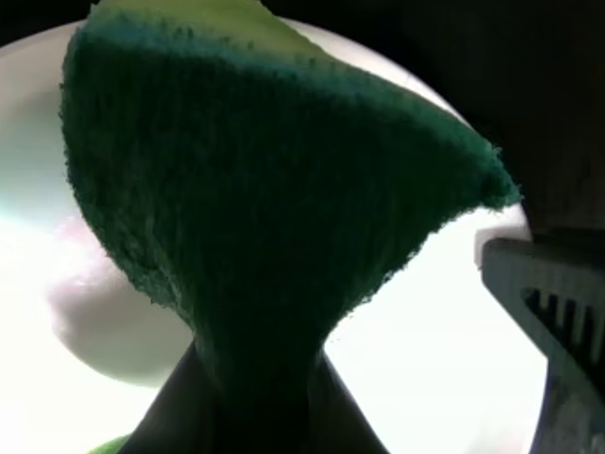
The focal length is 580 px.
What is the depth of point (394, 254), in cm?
7.7
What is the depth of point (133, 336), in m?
0.143
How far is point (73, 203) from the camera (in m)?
0.135
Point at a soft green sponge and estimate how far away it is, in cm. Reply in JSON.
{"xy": [272, 172], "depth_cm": 7.1}
